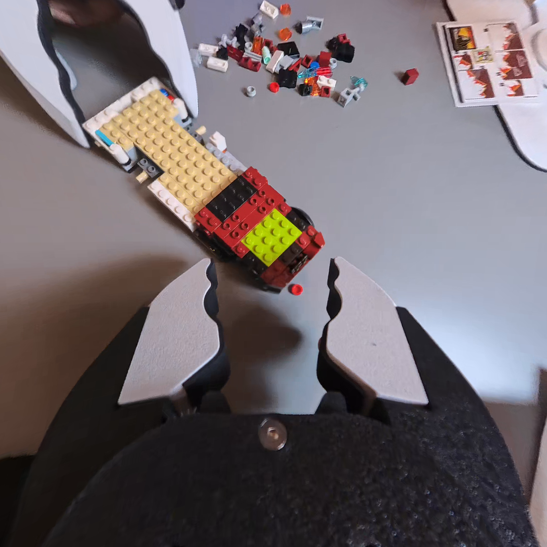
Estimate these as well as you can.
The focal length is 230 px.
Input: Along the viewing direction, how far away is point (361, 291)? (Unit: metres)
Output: Close to 0.098 metres.
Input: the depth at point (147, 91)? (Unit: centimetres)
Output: 16.8 centimetres.
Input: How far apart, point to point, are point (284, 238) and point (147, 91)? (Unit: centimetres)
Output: Close to 15.1 centimetres.
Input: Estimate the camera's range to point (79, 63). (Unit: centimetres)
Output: Its depth is about 19.1 centimetres.
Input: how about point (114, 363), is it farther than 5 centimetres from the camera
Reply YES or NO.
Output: YES
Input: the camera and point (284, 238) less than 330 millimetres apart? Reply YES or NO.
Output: YES
